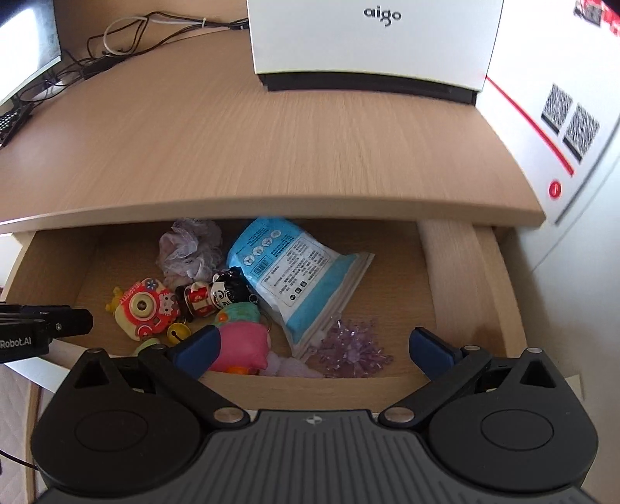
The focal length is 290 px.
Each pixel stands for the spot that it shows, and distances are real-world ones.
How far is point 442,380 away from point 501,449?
0.031 meters

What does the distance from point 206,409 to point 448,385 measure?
0.061m

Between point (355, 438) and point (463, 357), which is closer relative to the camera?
point (355, 438)

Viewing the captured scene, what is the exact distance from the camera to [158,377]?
66 mm

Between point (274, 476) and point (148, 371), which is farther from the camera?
point (148, 371)

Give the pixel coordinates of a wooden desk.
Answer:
[271,147]

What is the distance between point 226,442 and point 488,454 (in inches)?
2.01

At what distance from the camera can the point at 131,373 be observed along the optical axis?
72mm

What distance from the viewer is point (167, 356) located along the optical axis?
83mm

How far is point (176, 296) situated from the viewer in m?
0.248

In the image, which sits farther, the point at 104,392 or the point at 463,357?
the point at 463,357

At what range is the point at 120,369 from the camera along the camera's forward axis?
0.230ft

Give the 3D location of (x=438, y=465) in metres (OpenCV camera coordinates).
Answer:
(0.024, 0.038, 0.038)

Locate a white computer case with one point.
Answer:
(371, 42)

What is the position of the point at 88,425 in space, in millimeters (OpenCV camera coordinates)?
(-47, 36, 39)

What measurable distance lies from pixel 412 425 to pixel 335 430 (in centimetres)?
1.7

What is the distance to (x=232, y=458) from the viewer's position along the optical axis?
4.2cm

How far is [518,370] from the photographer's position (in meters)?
0.062

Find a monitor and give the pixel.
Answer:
[27, 42]

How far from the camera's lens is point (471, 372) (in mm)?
68
